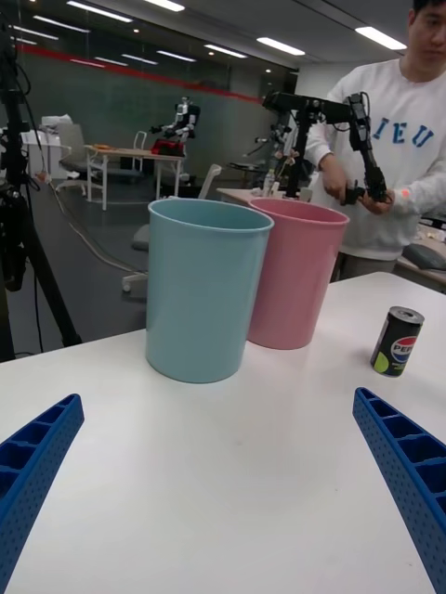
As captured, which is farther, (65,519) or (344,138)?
(344,138)

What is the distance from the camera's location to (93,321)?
6.767 ft

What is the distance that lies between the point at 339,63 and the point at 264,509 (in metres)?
6.044

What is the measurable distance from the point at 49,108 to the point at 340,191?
4747 mm

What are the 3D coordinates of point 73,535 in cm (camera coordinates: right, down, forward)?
(-11.3, 18.2, 27.6)

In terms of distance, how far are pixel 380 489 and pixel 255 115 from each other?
602.8cm

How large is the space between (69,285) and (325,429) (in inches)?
90.87

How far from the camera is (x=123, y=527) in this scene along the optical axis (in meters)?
0.288

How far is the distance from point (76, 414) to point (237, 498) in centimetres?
24.1

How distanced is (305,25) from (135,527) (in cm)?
543.3

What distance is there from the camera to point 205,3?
4.123m

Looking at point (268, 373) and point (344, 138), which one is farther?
point (344, 138)

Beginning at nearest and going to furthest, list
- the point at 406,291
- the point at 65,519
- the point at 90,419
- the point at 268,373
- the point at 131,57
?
the point at 65,519 < the point at 90,419 < the point at 268,373 < the point at 406,291 < the point at 131,57

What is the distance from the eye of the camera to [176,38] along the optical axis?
15.503 ft

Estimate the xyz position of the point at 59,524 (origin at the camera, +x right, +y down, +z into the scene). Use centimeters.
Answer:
(-12.6, 17.6, 28.2)

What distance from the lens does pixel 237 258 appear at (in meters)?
0.387

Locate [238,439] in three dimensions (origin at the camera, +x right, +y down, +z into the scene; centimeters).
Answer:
(1.8, 15.1, 39.0)

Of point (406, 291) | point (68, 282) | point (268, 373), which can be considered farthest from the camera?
point (68, 282)

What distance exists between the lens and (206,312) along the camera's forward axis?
1.355 feet

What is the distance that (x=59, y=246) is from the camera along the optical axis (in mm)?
3022

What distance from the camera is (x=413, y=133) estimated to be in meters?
1.002

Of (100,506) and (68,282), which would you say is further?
(68,282)

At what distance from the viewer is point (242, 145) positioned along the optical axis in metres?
5.592
